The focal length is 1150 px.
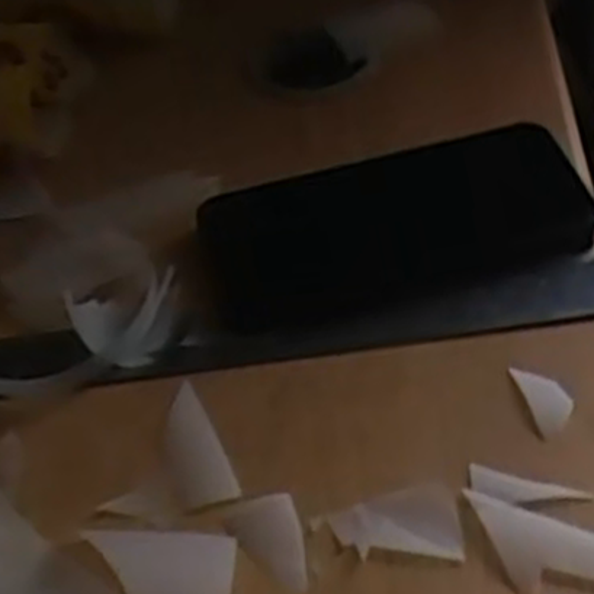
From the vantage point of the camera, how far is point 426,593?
1.171 feet

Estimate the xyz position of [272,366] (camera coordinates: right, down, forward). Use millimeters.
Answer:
(-9, 26, 429)

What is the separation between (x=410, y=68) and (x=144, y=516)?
26.9 centimetres

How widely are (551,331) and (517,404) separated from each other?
0.038 meters

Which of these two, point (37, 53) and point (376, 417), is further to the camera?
point (37, 53)

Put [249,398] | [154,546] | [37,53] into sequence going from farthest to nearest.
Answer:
[37,53] → [249,398] → [154,546]

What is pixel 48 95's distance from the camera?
540 mm

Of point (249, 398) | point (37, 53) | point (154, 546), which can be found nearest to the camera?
point (154, 546)

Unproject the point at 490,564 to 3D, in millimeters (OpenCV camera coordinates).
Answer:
(60, 83, 360)

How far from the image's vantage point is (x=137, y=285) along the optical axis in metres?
0.461

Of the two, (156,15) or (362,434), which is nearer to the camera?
(362,434)

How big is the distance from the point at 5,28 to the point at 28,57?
0.097 ft

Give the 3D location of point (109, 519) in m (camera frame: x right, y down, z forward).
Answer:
(-0.062, 0.073, 0.393)

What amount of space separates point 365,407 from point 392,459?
2.7 cm

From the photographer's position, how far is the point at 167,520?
0.389 metres

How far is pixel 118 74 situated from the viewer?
1.844 ft

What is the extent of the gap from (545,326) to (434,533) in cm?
9.8

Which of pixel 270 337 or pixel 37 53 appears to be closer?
pixel 270 337

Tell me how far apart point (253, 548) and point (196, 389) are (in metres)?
0.069

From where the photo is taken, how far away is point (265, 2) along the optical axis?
599 mm

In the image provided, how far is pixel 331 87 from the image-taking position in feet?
1.786

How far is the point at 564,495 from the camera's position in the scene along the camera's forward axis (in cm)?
37.2

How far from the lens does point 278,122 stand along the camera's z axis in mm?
548
